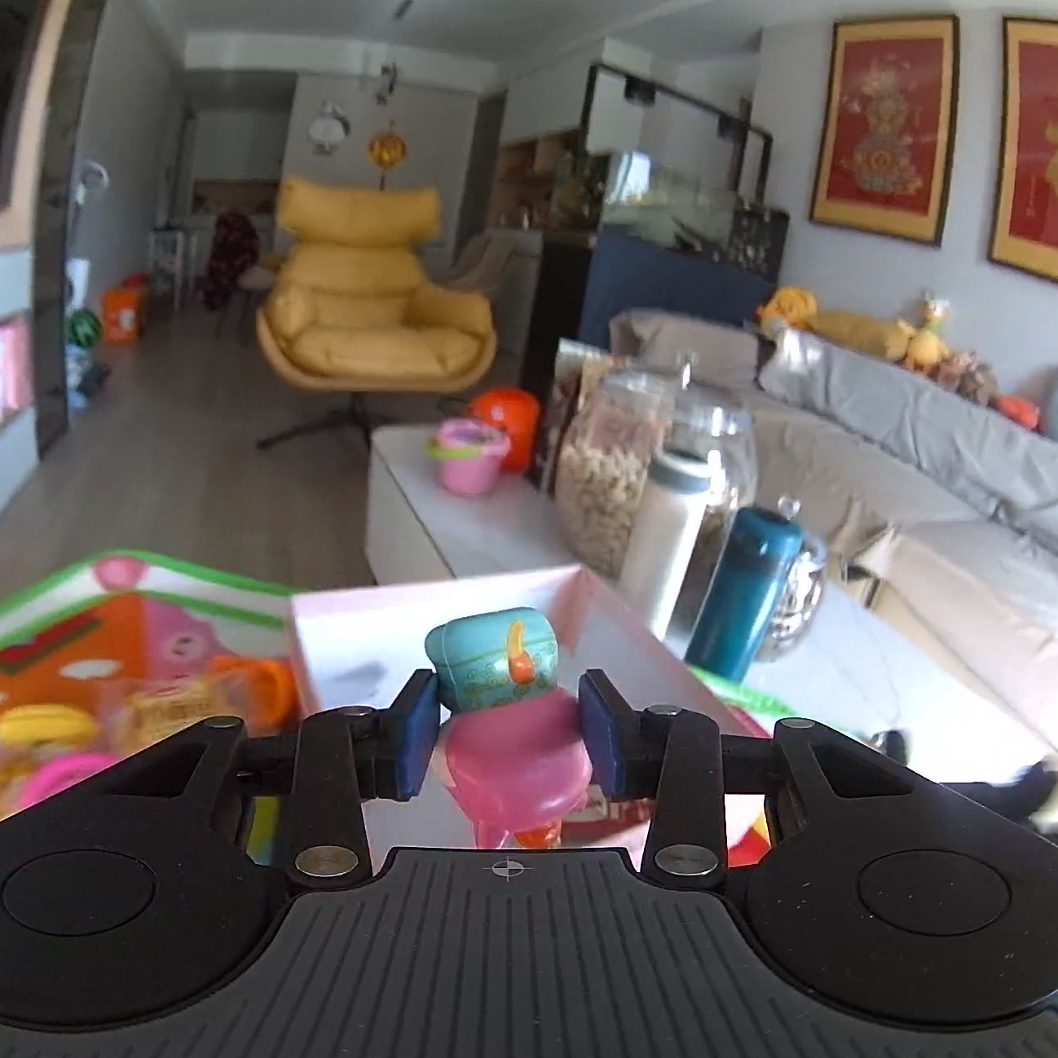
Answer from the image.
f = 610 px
Would a right-to-left scan of this photo reach the yellow toy before the pink cup? Answer in JSON. -> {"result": "no"}
Which image direction, left or right, takes a centred tool toward the yellow toy? Answer in JSON. -> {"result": "left"}
If a robot cleared objects in order of distance from the camera, farthest first, would the pink cup be cleared before the yellow toy? Answer in JSON. -> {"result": "yes"}
Using top-left origin pixel coordinates, which of the pink cup or the yellow toy has the maximum vertical coordinate? Answer in JSON. -> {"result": "the yellow toy"}
If the pink cup and the yellow toy were towed in a line straight toward the camera, would the pink cup be in front? Answer in JSON. -> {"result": "no"}
